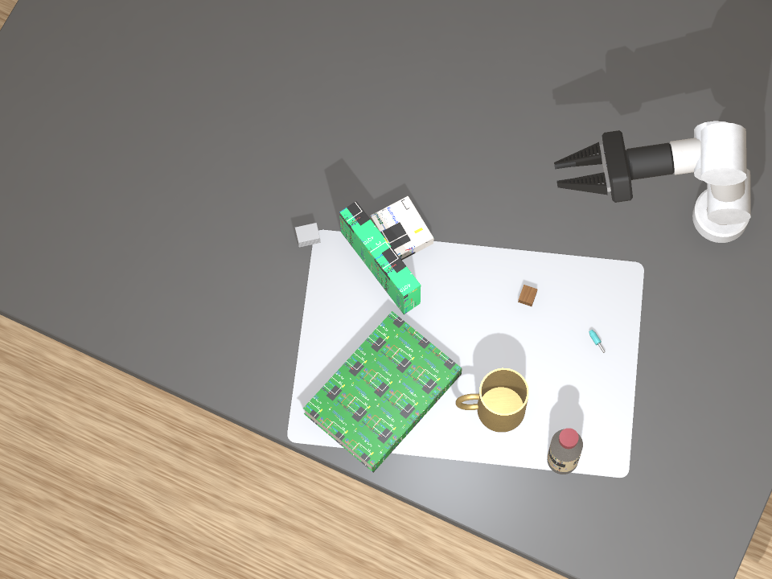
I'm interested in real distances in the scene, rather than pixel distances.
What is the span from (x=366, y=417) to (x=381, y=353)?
111mm

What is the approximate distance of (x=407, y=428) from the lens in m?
3.257

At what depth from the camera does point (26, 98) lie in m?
3.496

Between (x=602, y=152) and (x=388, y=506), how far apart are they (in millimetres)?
1005

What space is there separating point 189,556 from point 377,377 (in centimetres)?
85.0

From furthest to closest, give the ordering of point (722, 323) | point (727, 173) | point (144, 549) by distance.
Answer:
point (144, 549)
point (722, 323)
point (727, 173)

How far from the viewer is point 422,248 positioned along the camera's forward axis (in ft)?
11.132

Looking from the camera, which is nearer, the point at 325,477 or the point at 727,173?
the point at 727,173

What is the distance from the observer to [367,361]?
3.296 metres

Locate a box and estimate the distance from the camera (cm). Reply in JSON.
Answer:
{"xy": [379, 257], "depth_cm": 329.3}

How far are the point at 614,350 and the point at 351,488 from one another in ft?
2.786

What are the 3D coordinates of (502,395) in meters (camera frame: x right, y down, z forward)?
(0.188, 0.171, 3.305)

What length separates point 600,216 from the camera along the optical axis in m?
3.415

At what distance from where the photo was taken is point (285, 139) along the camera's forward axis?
346.7cm

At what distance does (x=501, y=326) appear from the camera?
3350 millimetres

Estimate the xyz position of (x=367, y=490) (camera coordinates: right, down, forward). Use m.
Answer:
(-0.037, 0.395, 3.996)

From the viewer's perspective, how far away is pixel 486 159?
3.451 metres

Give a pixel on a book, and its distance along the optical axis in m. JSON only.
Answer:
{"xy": [382, 391], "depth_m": 3.279}
